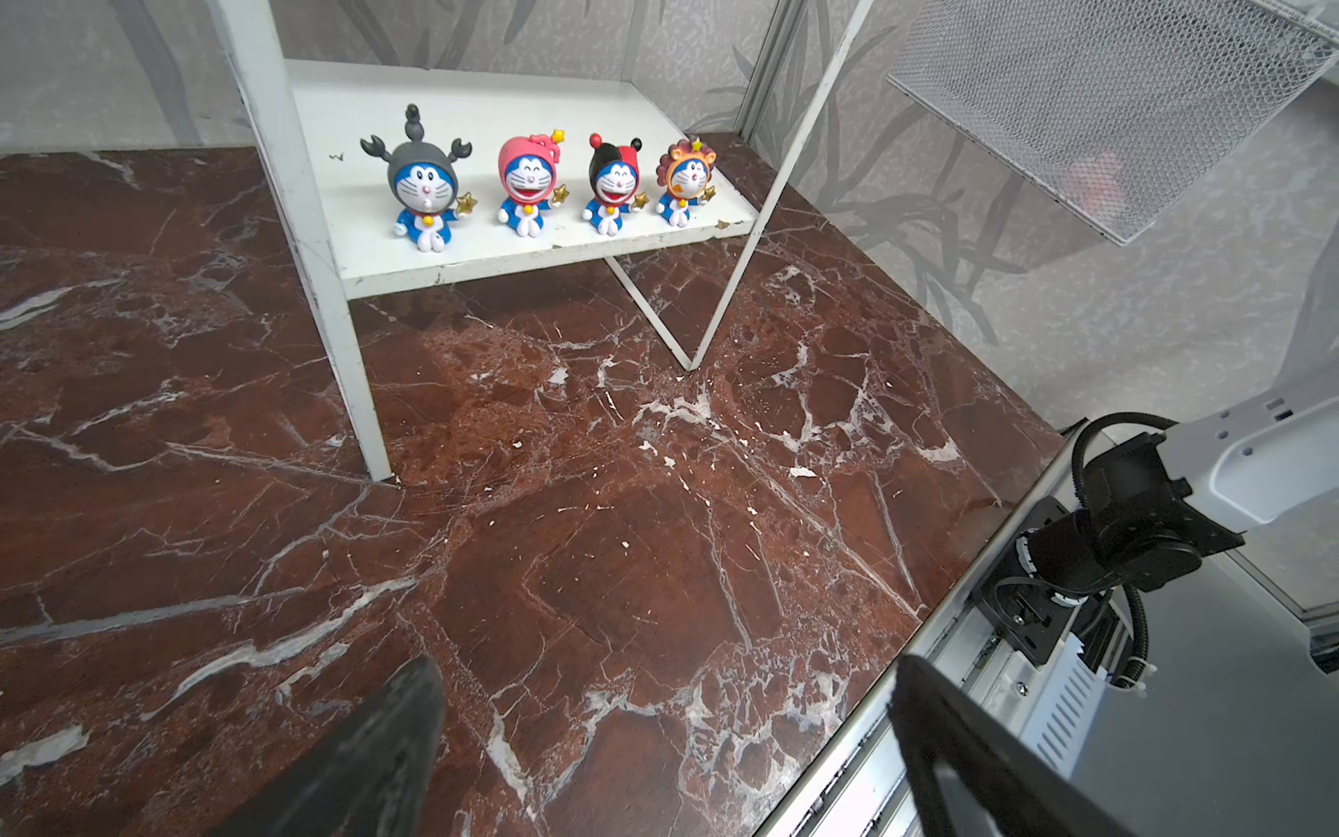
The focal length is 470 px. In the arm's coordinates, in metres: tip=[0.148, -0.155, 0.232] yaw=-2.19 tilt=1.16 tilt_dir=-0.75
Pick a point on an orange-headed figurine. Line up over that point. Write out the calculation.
Orange-headed figurine: pixel (684, 178)
Where the gripper would land: (546, 775)
Gap right in the picture ≈ 0.025 m
Gap up in the picture ≈ 0.273 m
Picture right, in the arm's axes = (cos(yaw), sin(yaw)) = (cos(-2.19), sin(-2.19)) = (-0.580, -0.814)
Picture up, in the arm's axes = (-sin(yaw), cos(yaw)) = (0.814, -0.580)
Move = gap right × picture right + gap up × picture up = 0.025 × (-0.580, -0.814) + 0.273 × (0.814, -0.580) = (0.208, -0.179) m
Target = tip + move = (0.148, -0.155) + (0.208, -0.179) = (0.356, -0.334) m
Distance to move = √(0.208² + (-0.179)²) = 0.274 m
Lined up already (within 0.02 m)? 0.274 ≥ 0.02, so no
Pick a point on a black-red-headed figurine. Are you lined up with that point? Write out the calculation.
Black-red-headed figurine: pixel (616, 182)
Where the gripper would land: (546, 775)
Gap right in the picture ≈ -0.017 m, ignoring height (the point only appears right of the landing spot because of the viewpoint)
Gap up in the picture ≈ 0.243 m
Picture right, in the arm's axes = (cos(yaw), sin(yaw)) = (cos(-2.19), sin(-2.19)) = (-0.580, -0.814)
Picture up, in the arm's axes = (-sin(yaw), cos(yaw)) = (0.814, -0.580)
Move = gap right × picture right + gap up × picture up = -0.017 × (-0.580, -0.814) + 0.243 × (0.814, -0.580) = (0.208, -0.127) m
Target = tip + move = (0.148, -0.155) + (0.208, -0.127) = (0.356, -0.282) m
Distance to move = √(0.208² + (-0.127)²) = 0.244 m
Lined up (within 0.02 m)? 0.244 ≥ 0.02, so no
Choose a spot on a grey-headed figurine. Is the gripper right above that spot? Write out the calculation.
Grey-headed figurine: pixel (424, 182)
Where the gripper would land: (546, 775)
Gap right in the picture ≈ -0.103 m
Gap up in the picture ≈ 0.192 m
Picture right, in the arm's axes = (cos(yaw), sin(yaw)) = (cos(-2.19), sin(-2.19)) = (-0.580, -0.814)
Picture up, in the arm's axes = (-sin(yaw), cos(yaw)) = (0.814, -0.580)
Move = gap right × picture right + gap up × picture up = -0.103 × (-0.580, -0.814) + 0.192 × (0.814, -0.580) = (0.216, -0.028) m
Target = tip + move = (0.148, -0.155) + (0.216, -0.028) = (0.364, -0.183) m
Distance to move = √(0.216² + (-0.028)²) = 0.218 m
Lined up (within 0.02 m)? 0.218 ≥ 0.02, so no
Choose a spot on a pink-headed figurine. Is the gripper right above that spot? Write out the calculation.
Pink-headed figurine: pixel (527, 182)
Where the gripper would land: (546, 775)
Gap right in the picture ≈ -0.062 m
Gap up in the picture ≈ 0.222 m
Picture right, in the arm's axes = (cos(yaw), sin(yaw)) = (cos(-2.19), sin(-2.19)) = (-0.580, -0.814)
Picture up, in the arm's axes = (-sin(yaw), cos(yaw)) = (0.814, -0.580)
Move = gap right × picture right + gap up × picture up = -0.062 × (-0.580, -0.814) + 0.222 × (0.814, -0.580) = (0.217, -0.078) m
Target = tip + move = (0.148, -0.155) + (0.217, -0.078) = (0.365, -0.233) m
Distance to move = √(0.217² + (-0.078)²) = 0.231 m
Lined up (within 0.02 m)? 0.231 ≥ 0.02, so no
